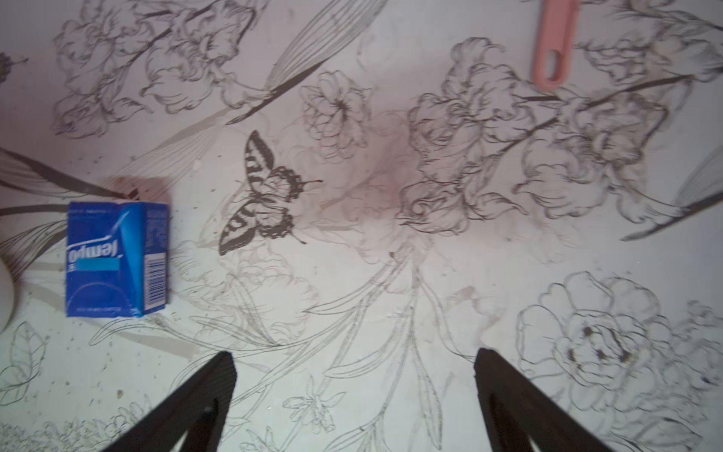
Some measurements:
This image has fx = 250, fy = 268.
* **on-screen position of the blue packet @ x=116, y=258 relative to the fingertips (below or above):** Above
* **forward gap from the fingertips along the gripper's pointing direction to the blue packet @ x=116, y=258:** 7.7 cm
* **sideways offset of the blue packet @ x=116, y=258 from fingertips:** Left 16.0 cm
